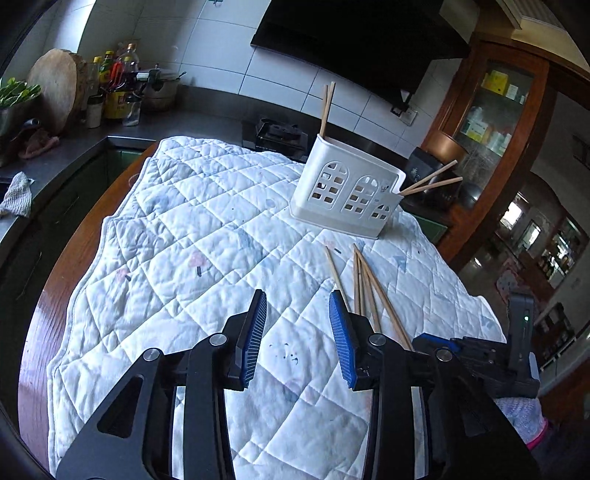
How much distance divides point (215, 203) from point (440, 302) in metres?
0.445

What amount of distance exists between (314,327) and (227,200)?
245 mm

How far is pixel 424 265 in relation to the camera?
45.5cm

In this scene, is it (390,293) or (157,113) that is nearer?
(390,293)

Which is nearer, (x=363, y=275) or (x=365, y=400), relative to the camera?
(x=365, y=400)

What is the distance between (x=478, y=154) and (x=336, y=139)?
874 millimetres

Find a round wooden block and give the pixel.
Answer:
[59,85]

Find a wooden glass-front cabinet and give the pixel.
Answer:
[494,111]

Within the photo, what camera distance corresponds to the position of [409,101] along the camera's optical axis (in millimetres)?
1072

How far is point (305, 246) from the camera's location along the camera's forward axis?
34.1 cm

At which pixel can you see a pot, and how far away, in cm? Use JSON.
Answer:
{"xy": [159, 89], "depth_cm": 60.8}

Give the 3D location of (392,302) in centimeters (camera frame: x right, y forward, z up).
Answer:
(14.3, 31.4, -9.7)

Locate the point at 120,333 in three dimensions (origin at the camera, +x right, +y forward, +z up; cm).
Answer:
(-15.8, 14.4, -8.5)

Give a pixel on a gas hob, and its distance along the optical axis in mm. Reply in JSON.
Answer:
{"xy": [280, 133], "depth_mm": 812}

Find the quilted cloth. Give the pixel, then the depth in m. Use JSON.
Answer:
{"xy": [184, 236], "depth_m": 0.269}

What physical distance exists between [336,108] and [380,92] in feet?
0.862

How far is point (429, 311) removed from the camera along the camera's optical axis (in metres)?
0.334

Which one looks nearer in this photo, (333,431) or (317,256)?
(333,431)

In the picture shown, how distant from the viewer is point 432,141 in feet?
3.186

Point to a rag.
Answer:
(17, 192)

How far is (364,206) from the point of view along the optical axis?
390 millimetres

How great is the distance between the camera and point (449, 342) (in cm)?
22.2

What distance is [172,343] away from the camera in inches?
6.40
